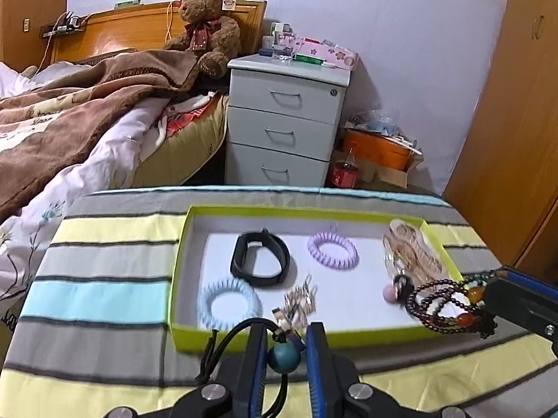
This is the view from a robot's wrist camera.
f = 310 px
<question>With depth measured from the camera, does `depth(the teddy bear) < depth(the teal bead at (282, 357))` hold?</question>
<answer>No</answer>
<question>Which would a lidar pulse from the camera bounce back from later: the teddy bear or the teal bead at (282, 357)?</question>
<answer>The teddy bear</answer>
